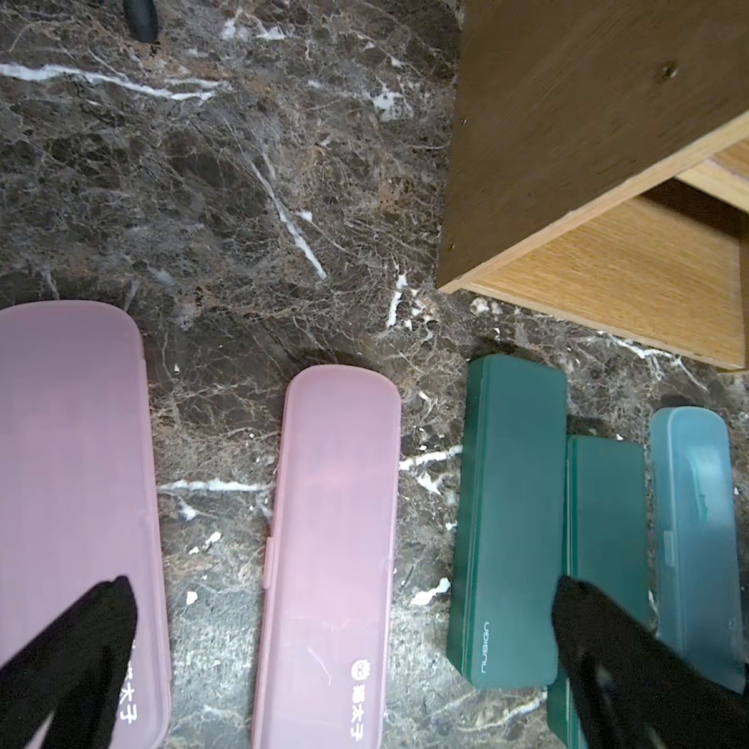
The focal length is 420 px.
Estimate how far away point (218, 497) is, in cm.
24.4
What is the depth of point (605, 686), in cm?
8.2
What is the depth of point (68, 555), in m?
0.201
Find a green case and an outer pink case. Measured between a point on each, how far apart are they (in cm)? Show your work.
Green case: at (501, 646), depth ≈ 25.9 cm
Outer pink case: at (331, 544), depth ≈ 24.3 cm
Gap in the image plane ≈ 12.3 cm
Depth gap = 25.9 − 24.3 = 1.6 cm
Distance = √(gap in the image plane² + depth gap²) = √(12.3² + 1.6²) = 12.4 cm
